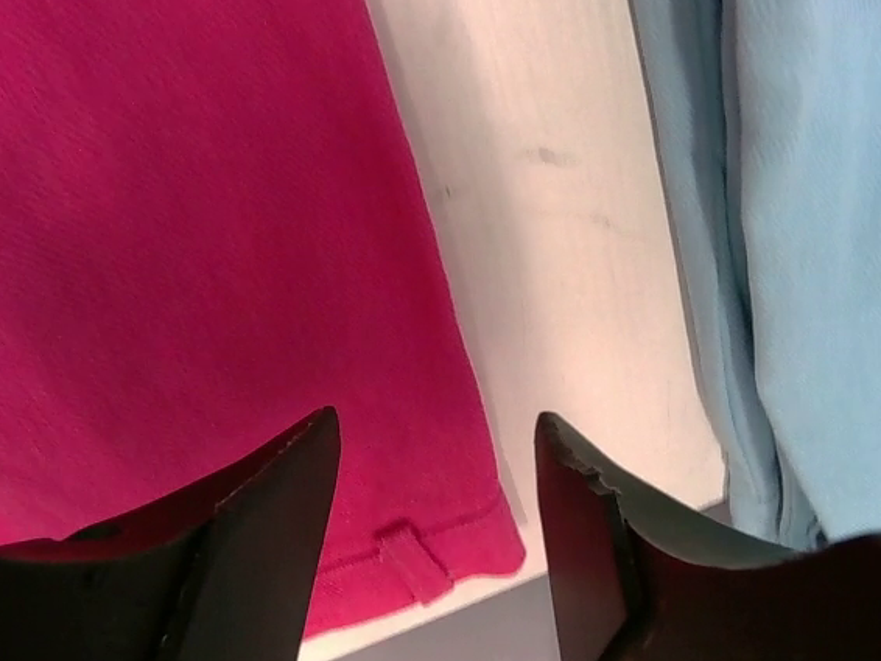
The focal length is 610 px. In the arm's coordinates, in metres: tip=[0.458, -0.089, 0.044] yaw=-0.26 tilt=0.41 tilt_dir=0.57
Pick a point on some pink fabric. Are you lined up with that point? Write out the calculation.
Pink fabric: pixel (203, 263)
Where the gripper would land: (418, 380)
Gap right in the image ≈ -0.047 m
Gap up in the image ≈ 0.037 m
Image right, in the arm's axes = (cos(yaw), sin(yaw)) = (cos(-0.26), sin(-0.26)) = (0.966, -0.257)
Image up, in the arm's axes = (-sin(yaw), cos(yaw)) = (0.257, 0.966)
Move = gap right × image right + gap up × image up = -0.047 × (0.966, -0.257) + 0.037 × (0.257, 0.966) = (-0.036, 0.048) m
Goal = tip + move = (0.458, -0.089) + (-0.036, 0.048) = (0.422, -0.041) m
Distance to move = √((-0.036)² + 0.048²) = 0.060 m
Lined up (within 0.02 m)? 0.060 ≥ 0.02, so no
